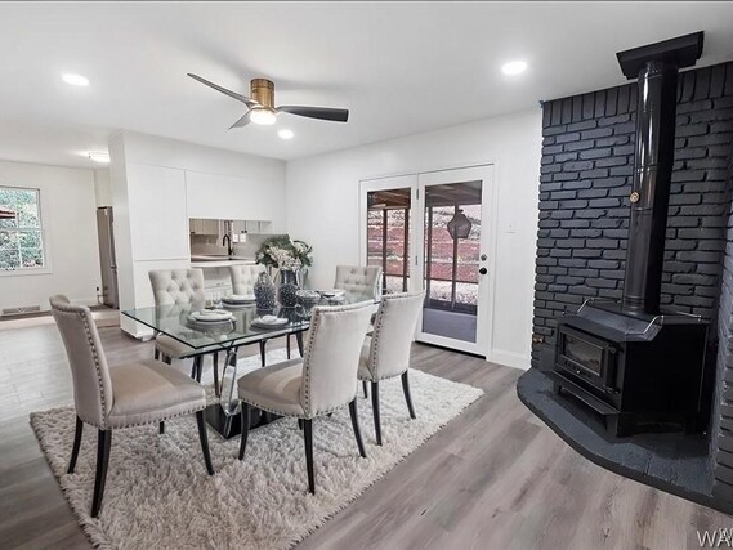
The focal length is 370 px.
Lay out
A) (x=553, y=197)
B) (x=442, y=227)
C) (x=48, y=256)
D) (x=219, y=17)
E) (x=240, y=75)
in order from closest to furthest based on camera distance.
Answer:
(x=219, y=17) → (x=240, y=75) → (x=553, y=197) → (x=442, y=227) → (x=48, y=256)

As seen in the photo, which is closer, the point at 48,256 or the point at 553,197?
the point at 553,197

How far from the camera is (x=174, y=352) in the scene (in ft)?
8.76

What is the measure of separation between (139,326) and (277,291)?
264 cm

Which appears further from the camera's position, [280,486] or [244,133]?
[244,133]

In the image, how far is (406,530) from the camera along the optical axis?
5.48 feet

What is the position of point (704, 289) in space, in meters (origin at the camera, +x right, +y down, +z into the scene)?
(2.35, 0.10, 2.61)

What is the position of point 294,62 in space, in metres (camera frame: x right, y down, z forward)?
(-0.48, -1.42, 2.50)

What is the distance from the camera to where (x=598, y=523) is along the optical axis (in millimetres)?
1714

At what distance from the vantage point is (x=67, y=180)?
6387 millimetres

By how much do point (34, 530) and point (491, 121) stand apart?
428cm

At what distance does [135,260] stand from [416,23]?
12.9ft

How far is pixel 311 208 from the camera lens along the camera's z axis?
561cm

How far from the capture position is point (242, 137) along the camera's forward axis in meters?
4.51

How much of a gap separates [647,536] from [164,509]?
7.13 ft

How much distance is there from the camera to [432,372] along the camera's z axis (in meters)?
3.54

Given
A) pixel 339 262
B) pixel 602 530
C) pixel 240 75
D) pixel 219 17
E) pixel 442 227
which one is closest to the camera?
pixel 602 530

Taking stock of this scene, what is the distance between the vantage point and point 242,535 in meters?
1.59

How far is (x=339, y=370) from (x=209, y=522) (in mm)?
873

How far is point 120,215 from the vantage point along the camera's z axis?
14.6ft

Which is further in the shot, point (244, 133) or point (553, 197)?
point (244, 133)

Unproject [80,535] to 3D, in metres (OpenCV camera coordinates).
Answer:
(-1.23, 1.12, 1.62)

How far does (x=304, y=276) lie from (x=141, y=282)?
2136mm
